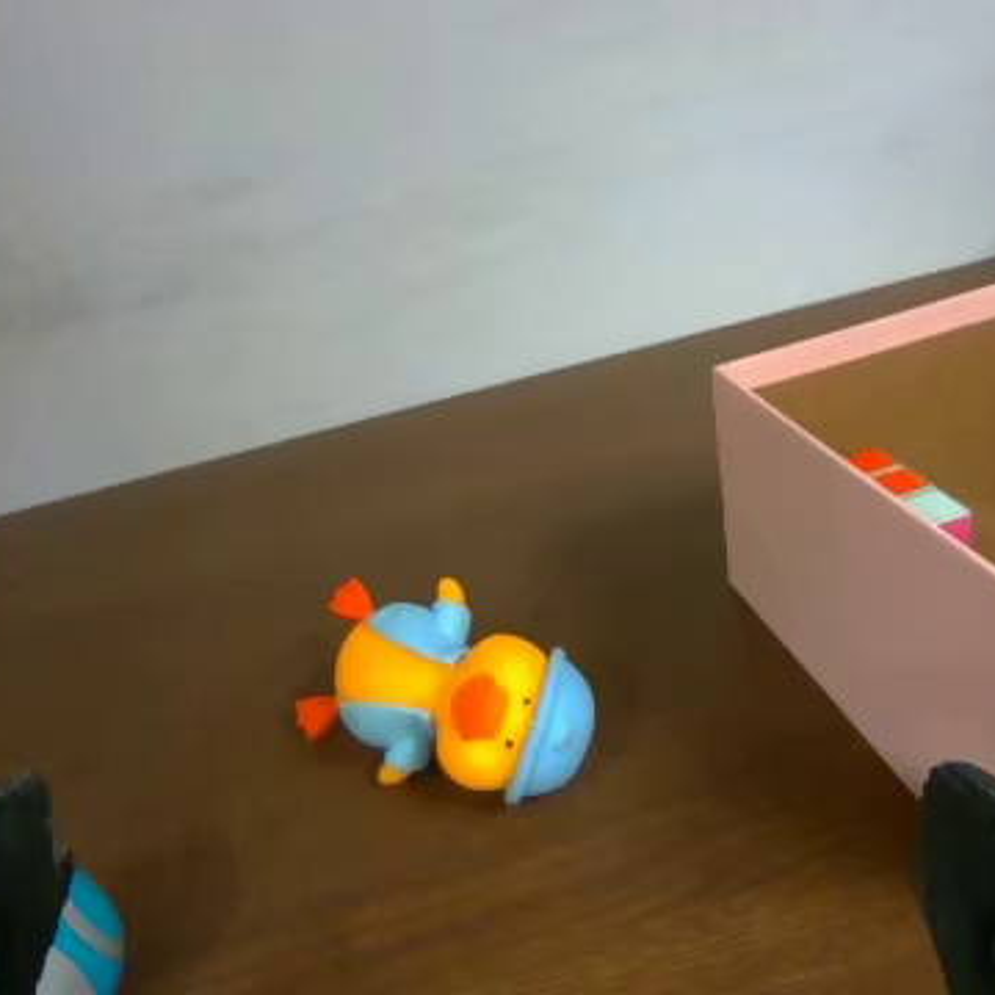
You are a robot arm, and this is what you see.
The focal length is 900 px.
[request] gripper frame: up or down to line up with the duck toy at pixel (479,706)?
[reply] Down.
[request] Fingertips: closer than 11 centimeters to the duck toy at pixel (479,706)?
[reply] No.
